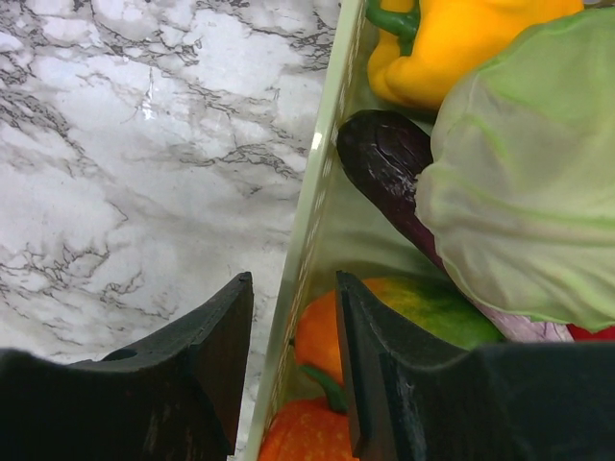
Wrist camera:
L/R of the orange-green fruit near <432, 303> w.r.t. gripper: right
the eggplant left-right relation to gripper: right
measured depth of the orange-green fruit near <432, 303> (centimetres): 18.6
